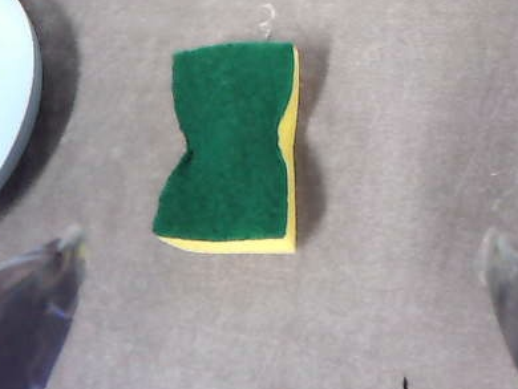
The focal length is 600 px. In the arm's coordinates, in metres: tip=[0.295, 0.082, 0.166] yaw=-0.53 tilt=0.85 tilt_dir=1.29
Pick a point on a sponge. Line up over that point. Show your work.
Sponge: pixel (276, 244)
Going straight down, the gripper lands at: (375, 331)
Error right in the picture ≈ -0.041 m
Error up in the picture ≈ 0.036 m
Picture right, in the arm's axes = (cos(yaw), sin(yaw)) = (cos(-0.53), sin(-0.53)) = (0.863, -0.506)
Picture up, in the arm's axes = (-sin(yaw), cos(yaw)) = (0.506, 0.863)
Move = error right × picture right + error up × picture up = -0.041 × (0.863, -0.506) + 0.036 × (0.506, 0.863) = (-0.017, 0.052) m
Goal = tip + move = (0.295, 0.082) + (-0.017, 0.052) = (0.278, 0.134) m
Length of the move = √((-0.017)² + 0.052²) = 0.055 m
Lined up before the move (within 0.02 m)? 0.055 ≥ 0.02, so no
